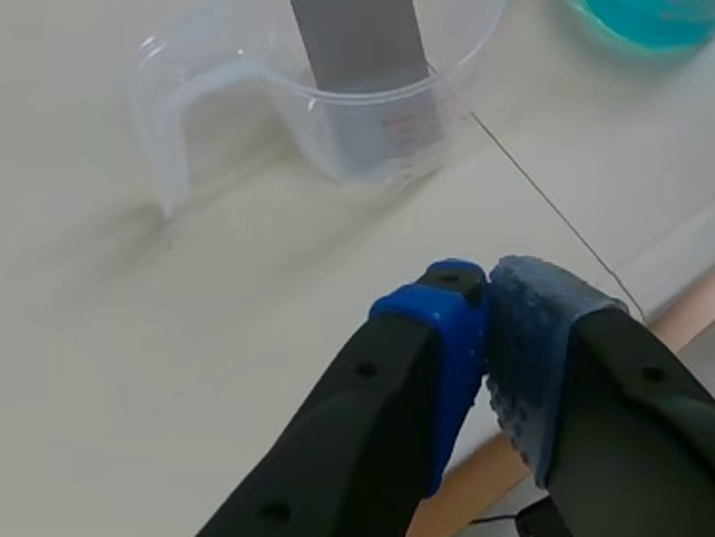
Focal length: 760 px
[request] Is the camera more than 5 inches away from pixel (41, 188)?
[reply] Yes.
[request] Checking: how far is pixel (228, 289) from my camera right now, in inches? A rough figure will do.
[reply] Somewhere near 12 inches.
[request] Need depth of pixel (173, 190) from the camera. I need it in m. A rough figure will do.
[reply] That's 0.32 meters.
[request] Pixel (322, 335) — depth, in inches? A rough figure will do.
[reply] Its depth is about 12 inches.
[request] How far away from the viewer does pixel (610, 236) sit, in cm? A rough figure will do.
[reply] The depth is 30 centimeters.
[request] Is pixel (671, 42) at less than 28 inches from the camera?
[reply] Yes.
